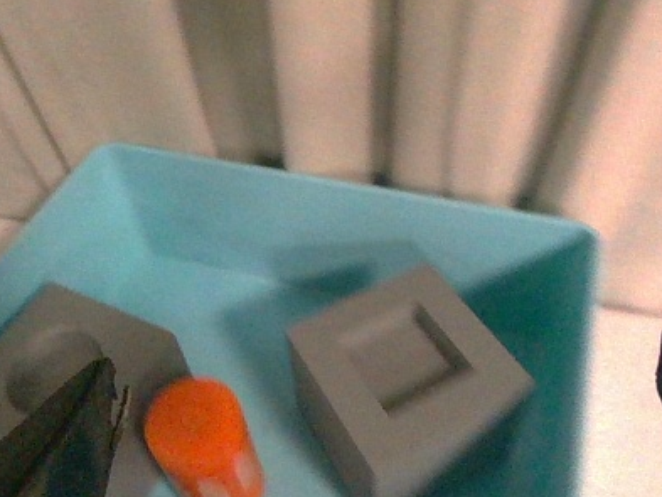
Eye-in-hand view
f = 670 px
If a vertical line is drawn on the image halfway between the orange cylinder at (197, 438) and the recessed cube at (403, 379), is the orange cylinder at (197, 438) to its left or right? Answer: left
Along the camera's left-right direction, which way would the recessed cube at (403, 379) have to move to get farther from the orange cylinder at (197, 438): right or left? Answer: right
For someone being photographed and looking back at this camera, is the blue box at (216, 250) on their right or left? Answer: right
